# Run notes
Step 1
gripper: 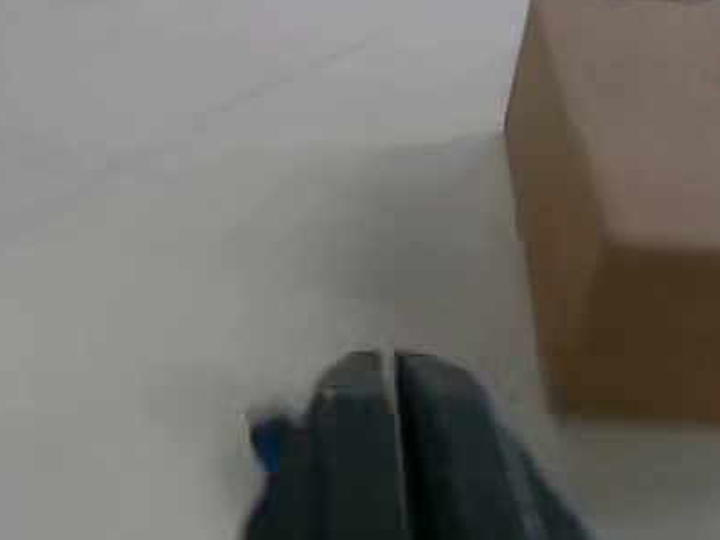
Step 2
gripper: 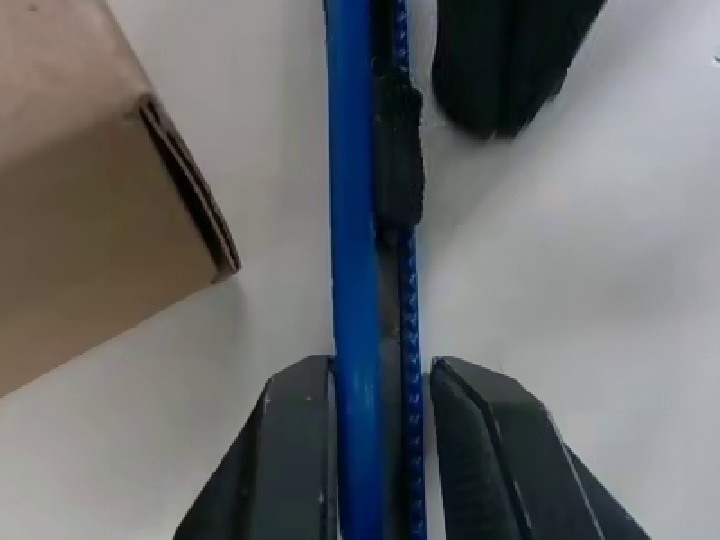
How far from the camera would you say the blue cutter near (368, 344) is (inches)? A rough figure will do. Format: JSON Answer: {"estimate_in": 4}
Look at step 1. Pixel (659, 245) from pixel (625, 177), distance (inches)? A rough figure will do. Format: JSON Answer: {"estimate_in": 1}
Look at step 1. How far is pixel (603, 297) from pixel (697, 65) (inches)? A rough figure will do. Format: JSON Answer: {"estimate_in": 4}
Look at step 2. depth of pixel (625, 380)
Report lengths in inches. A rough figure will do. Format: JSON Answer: {"estimate_in": 4}
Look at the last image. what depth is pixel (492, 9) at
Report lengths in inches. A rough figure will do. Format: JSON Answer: {"estimate_in": 4}
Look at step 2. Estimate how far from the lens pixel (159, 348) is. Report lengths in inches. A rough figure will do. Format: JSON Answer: {"estimate_in": 4}
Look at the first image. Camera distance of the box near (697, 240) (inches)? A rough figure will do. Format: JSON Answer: {"estimate_in": 5}
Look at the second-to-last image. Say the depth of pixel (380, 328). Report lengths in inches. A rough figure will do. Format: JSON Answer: {"estimate_in": 8}
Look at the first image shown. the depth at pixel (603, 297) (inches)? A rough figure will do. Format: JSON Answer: {"estimate_in": 6}
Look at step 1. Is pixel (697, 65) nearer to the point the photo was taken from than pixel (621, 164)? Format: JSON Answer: {"estimate": false}
